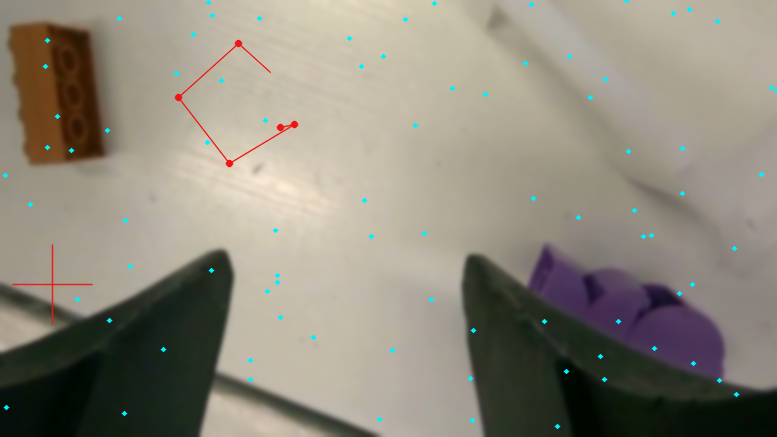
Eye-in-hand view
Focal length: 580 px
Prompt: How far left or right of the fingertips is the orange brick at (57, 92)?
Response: 138 millimetres left.

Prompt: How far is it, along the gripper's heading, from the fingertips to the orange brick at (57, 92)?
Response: 125 millimetres.

